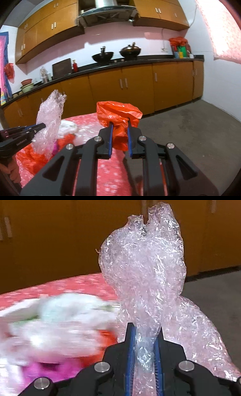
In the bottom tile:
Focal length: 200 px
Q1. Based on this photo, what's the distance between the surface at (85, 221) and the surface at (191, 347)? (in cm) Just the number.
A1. 91.1

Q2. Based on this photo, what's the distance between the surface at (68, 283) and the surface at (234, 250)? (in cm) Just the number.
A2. 123.1

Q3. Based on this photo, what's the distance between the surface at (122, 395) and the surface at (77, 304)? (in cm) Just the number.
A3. 23.3

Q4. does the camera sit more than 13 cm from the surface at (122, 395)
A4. no

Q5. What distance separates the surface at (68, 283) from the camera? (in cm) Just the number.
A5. 44.9

